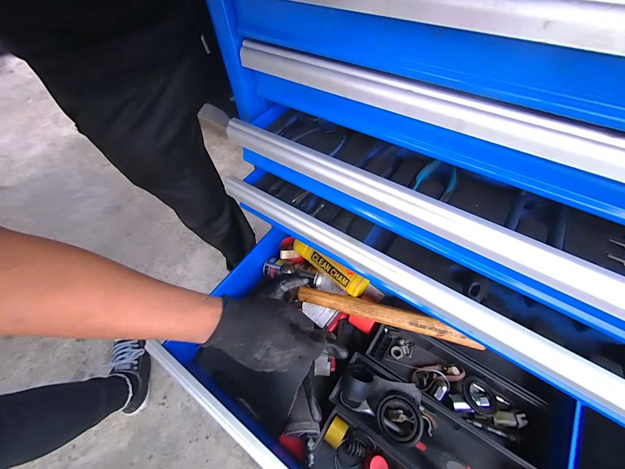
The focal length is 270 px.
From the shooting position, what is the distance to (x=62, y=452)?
758 millimetres

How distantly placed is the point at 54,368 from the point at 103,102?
3.236 ft

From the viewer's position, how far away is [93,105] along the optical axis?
1.312 ft

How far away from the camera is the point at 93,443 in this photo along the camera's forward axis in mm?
776

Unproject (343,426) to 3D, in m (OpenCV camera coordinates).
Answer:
(0.051, 0.316, 0.435)

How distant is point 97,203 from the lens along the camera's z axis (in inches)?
54.74

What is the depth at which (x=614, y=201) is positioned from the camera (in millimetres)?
226

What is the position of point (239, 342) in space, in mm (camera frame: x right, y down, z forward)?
(-88, 130, 320)

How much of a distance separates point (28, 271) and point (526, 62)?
0.43 m

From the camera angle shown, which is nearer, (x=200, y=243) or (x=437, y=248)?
(x=437, y=248)

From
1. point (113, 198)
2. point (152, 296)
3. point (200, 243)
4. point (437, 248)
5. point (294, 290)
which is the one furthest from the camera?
point (113, 198)

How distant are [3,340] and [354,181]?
4.478 feet

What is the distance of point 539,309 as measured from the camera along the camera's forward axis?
330mm

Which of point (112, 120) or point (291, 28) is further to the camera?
point (112, 120)

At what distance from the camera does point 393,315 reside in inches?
18.76

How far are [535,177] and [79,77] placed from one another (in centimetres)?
58.5

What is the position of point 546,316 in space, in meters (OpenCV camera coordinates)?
(0.290, 0.102, 0.329)

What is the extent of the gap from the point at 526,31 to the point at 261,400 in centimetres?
59.0

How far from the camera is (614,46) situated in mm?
157

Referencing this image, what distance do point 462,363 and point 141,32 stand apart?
72.6 cm

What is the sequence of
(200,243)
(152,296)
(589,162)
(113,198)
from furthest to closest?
(113,198)
(200,243)
(152,296)
(589,162)

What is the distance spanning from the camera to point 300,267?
592mm

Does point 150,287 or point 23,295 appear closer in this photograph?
point 23,295
